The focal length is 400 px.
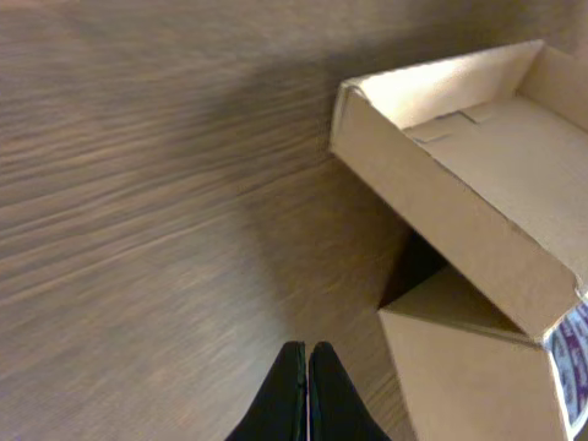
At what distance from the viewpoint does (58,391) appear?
158 mm

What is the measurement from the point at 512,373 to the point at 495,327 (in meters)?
0.021

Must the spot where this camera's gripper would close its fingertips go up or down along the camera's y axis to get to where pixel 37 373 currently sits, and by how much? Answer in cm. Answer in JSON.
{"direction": "down", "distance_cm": 2.4}

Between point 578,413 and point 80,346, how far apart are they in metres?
0.243

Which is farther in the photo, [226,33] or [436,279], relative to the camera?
[436,279]

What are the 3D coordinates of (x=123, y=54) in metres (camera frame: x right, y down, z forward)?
(-0.072, -0.070, 0.172)

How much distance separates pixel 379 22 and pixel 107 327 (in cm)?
22.4

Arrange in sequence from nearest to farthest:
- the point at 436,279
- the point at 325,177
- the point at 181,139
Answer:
the point at 181,139
the point at 325,177
the point at 436,279

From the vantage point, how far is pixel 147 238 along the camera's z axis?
17.5 centimetres

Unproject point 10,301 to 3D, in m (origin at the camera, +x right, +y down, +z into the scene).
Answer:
(-0.104, 0.030, 0.152)

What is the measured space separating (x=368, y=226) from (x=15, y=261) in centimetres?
16.9

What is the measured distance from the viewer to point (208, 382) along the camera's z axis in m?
0.186

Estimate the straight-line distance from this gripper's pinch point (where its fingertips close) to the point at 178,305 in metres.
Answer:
0.102

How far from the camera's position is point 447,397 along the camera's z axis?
0.697 feet

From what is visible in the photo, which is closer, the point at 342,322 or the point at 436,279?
the point at 342,322

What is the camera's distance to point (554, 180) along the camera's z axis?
0.219 m

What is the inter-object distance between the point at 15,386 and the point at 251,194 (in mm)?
121

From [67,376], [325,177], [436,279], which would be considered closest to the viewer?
[67,376]

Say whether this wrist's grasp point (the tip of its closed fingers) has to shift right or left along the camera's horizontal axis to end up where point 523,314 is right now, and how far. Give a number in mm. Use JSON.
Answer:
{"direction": "right", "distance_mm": 96}

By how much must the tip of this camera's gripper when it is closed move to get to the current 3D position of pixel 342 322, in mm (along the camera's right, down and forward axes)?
(23, 24, 129)

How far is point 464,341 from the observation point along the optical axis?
0.621 ft

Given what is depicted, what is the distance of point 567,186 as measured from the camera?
217mm

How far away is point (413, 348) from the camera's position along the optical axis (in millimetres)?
221

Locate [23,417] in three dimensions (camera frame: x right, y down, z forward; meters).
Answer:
(-0.100, 0.073, 0.152)

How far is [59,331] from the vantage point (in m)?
0.159

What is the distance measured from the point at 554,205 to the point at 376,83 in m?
0.115

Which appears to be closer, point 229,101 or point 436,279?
point 229,101
